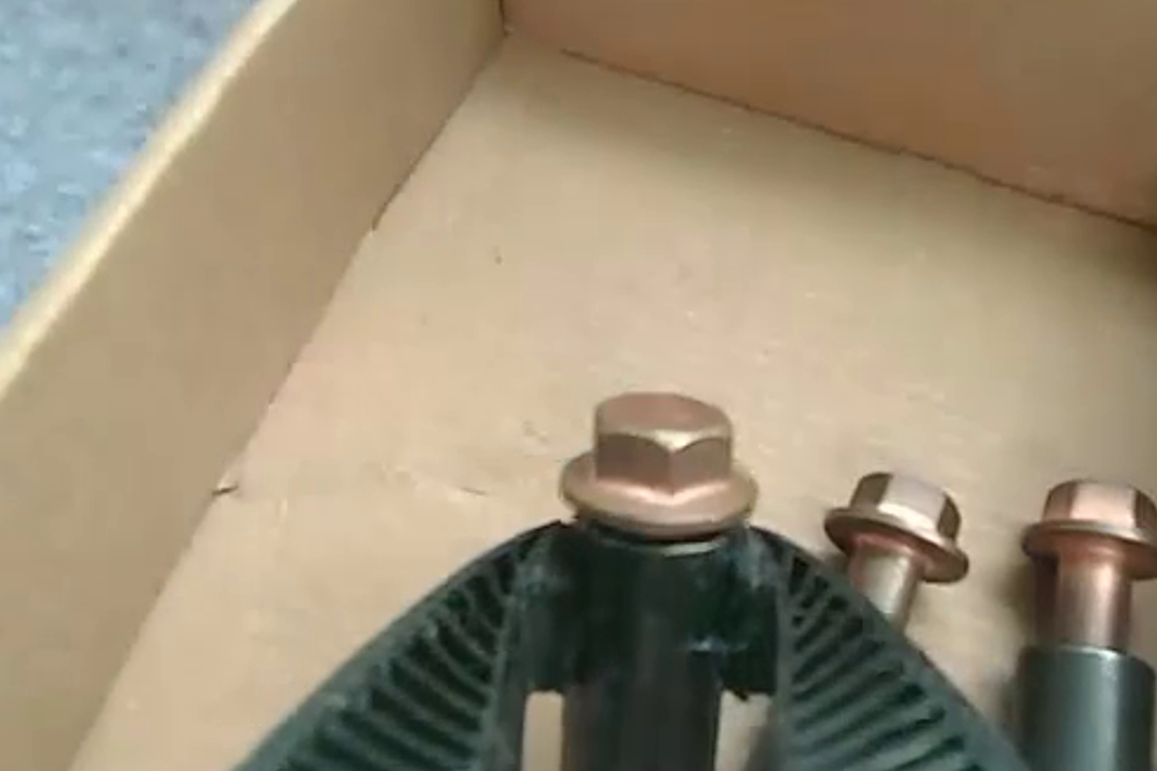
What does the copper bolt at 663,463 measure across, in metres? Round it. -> Around 0.02m.
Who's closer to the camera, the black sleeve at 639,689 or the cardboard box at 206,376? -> The black sleeve.
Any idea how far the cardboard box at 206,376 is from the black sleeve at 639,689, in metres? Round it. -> Around 0.08m.
